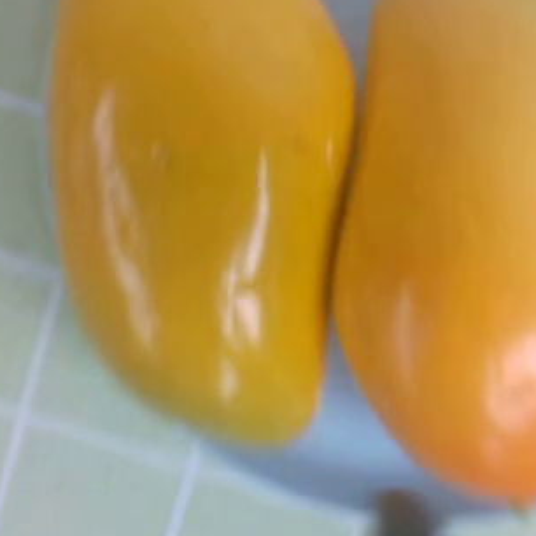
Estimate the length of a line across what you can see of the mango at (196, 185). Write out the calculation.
Real size: about 6.1 cm
Edge pixels: (53, 177), (341, 195)
Apparent size = sqrt((341 - 53)^2 + (195 - 177)^2) = 289 px
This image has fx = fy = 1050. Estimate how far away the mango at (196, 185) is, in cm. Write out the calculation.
Distance from the camera = focal length * real size / apparent size = 1050 * 6.1 / 289 = 22.2 cm
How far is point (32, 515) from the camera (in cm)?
28.4
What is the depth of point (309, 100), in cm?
21.4
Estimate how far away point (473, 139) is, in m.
0.21
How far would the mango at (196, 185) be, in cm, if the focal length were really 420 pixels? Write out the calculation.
Distance from the camera = focal length * real size / apparent size = 420 * 6.1 / 289 = 8.9 cm
